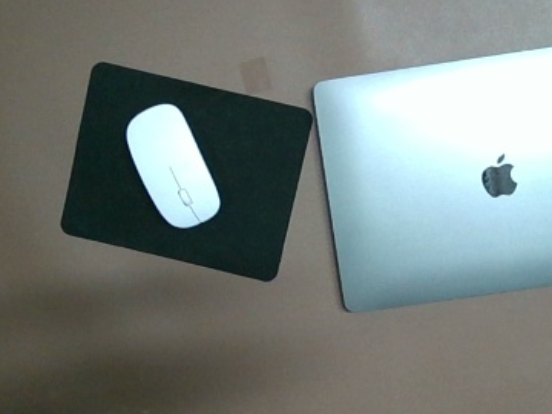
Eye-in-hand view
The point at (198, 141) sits 0.54 metres from the camera.
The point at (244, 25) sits 0.53 metres from the camera.
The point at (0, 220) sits 0.57 metres from the camera.
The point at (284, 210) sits 0.54 metres from the camera.
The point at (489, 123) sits 0.51 metres from the camera.
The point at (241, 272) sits 0.55 metres from the camera.
